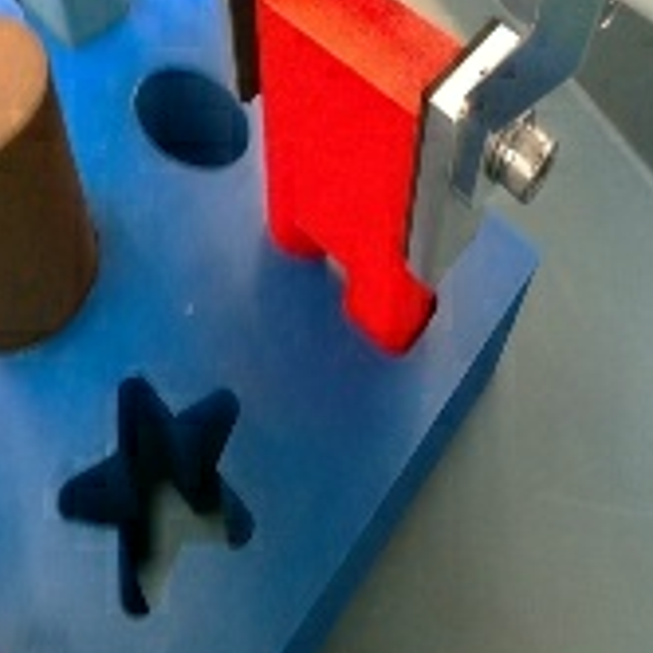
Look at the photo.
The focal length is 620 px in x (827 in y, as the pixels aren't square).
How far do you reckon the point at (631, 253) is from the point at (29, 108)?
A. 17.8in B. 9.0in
B
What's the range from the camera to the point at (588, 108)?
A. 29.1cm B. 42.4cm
A
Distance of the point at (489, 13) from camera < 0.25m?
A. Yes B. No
B
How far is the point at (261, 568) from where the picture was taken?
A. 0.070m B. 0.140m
B
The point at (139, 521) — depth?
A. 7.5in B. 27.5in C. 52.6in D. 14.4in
A
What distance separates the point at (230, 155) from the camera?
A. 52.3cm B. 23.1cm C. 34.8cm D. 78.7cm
B
